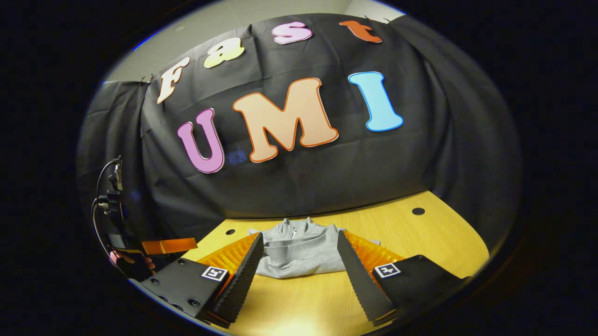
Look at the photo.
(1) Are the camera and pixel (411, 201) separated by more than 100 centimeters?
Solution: No.
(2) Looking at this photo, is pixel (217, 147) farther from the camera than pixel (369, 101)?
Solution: Yes.
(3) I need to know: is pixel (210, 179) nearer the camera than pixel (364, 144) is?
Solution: No.
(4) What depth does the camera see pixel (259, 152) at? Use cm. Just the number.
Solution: 57.4
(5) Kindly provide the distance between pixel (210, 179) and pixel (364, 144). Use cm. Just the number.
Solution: 69.5
